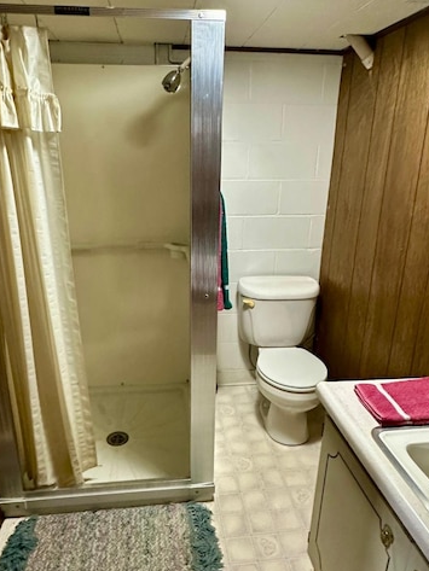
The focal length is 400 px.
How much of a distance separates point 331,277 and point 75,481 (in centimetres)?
175

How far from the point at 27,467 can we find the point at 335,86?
2.51 m

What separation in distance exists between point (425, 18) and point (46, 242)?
68.0 inches

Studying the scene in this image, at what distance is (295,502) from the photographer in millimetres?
1864

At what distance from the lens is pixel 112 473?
193cm

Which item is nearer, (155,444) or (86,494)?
(86,494)

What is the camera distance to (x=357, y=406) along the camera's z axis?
1185mm

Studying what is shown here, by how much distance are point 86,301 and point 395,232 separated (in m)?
1.70

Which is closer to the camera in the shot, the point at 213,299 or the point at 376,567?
the point at 376,567

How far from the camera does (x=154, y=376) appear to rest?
2574 millimetres

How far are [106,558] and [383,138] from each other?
216cm

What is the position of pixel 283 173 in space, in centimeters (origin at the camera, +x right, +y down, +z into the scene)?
(40, -66, 235)

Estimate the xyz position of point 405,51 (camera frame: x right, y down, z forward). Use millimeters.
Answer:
(802, -995, 1719)

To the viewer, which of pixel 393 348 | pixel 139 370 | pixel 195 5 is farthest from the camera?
pixel 139 370

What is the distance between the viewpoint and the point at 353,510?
1136 millimetres

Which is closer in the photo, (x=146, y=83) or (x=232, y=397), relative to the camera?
(x=146, y=83)

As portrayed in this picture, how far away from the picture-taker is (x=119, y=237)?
2272mm

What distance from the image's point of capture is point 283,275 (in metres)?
2.53

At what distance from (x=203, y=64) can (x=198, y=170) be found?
1.13ft

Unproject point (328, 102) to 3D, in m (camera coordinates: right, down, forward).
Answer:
(0.63, -1.04, 2.28)

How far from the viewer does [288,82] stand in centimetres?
221

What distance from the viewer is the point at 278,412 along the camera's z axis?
224 centimetres

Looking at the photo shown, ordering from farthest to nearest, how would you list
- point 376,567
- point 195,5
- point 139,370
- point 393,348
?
point 139,370, point 393,348, point 195,5, point 376,567
